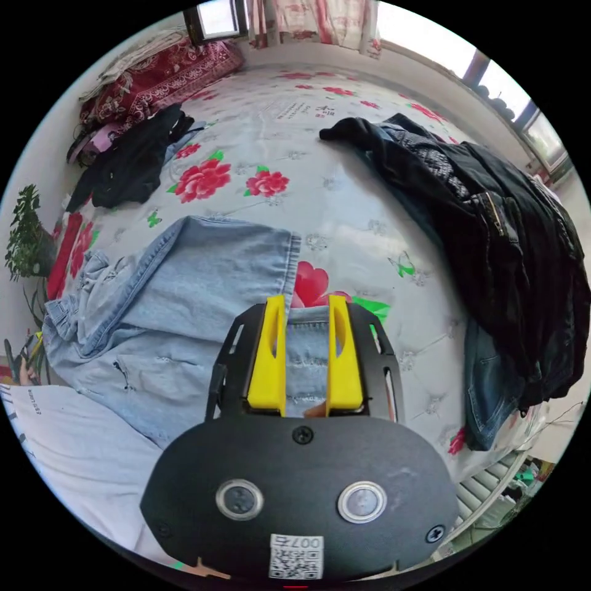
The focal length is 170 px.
the point at (418,286) z-depth - 24.7 centimetres
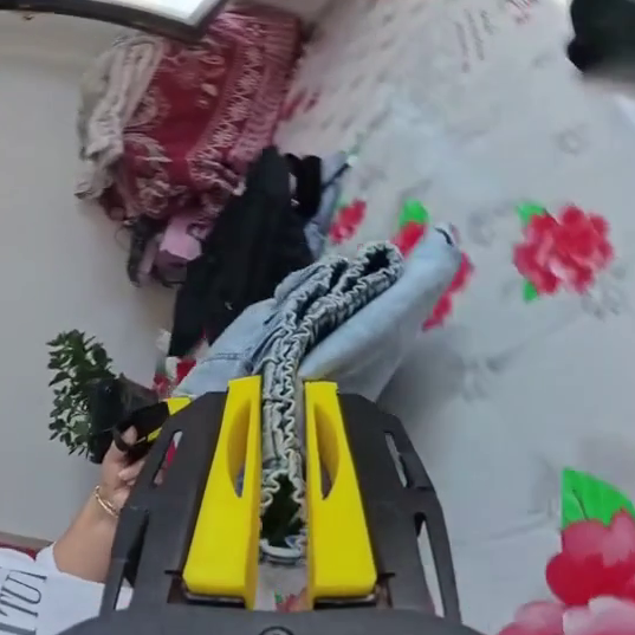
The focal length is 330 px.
the point at (66,234) z-depth - 110.7 centimetres
